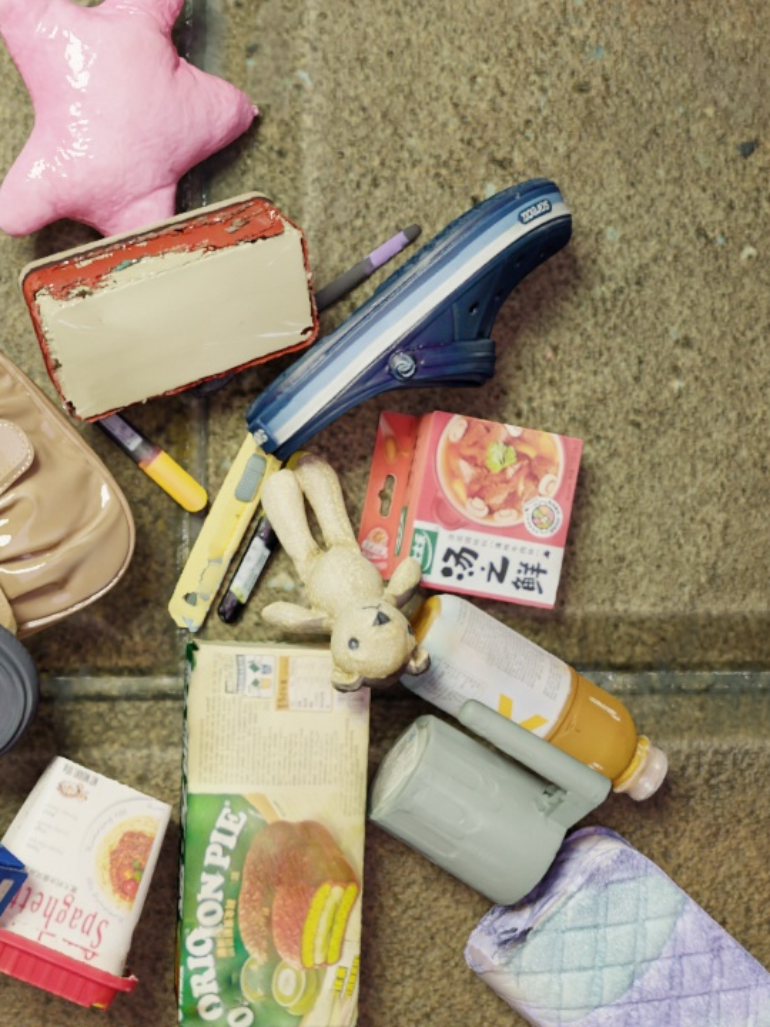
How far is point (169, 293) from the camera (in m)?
0.75
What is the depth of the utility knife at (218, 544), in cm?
85.2
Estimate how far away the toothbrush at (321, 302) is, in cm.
85.4
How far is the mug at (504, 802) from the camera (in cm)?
82.5
